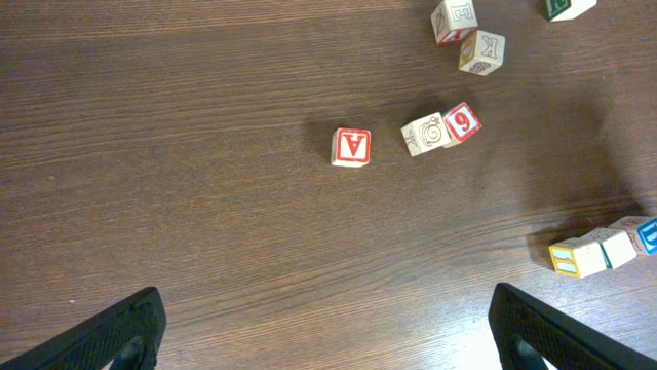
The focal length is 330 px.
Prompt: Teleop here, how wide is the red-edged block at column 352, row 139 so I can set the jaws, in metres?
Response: 0.03 m

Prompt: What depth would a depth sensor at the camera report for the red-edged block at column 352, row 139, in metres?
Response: 0.29 m

